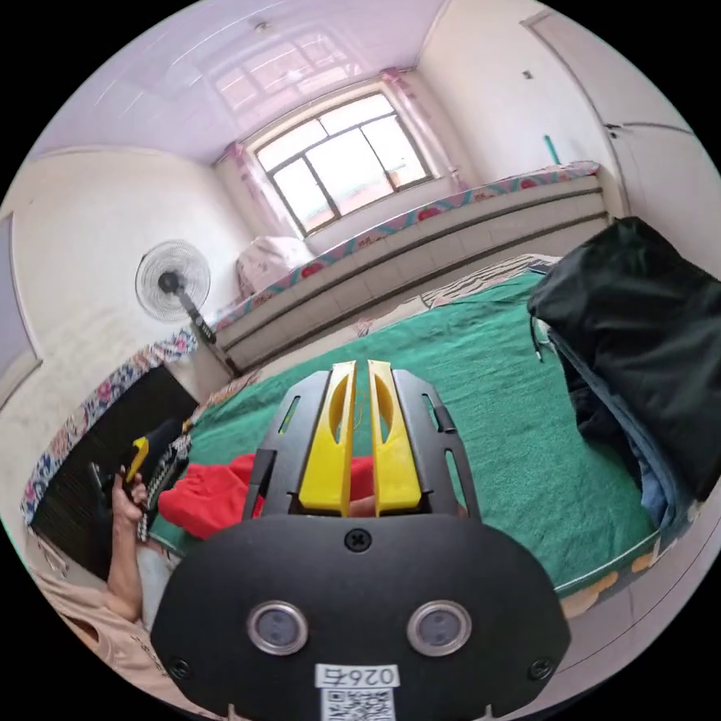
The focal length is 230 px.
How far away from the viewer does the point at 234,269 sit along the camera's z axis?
102.92 inches

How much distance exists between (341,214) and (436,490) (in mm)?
4138

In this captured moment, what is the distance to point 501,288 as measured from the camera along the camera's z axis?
720mm

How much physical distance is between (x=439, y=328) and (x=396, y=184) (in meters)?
3.659

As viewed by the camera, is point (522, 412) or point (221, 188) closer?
point (522, 412)

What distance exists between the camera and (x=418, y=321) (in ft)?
2.571

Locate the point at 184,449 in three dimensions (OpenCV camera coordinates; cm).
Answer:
(-83.3, 41.0, 83.3)

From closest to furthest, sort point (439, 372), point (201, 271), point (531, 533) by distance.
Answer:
point (531, 533), point (439, 372), point (201, 271)

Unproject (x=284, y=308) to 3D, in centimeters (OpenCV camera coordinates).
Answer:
(-58.6, -40.2, 168.8)

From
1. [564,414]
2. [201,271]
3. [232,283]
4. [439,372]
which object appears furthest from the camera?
[232,283]

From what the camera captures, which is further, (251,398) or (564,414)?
(251,398)

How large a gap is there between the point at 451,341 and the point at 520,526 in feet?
1.682

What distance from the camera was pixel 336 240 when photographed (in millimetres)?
3382

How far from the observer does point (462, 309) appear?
72.0 centimetres

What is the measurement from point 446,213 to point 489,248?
1.371 feet

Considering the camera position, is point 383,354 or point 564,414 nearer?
point 564,414

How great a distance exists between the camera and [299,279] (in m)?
1.573

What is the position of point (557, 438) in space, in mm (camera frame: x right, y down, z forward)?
(327, 126, 276)

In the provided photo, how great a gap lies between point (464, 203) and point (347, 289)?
1.057 m

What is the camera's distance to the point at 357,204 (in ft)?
10.755

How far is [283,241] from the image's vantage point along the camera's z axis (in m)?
2.830

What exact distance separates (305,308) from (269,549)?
69.01 inches

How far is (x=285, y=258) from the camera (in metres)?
2.597
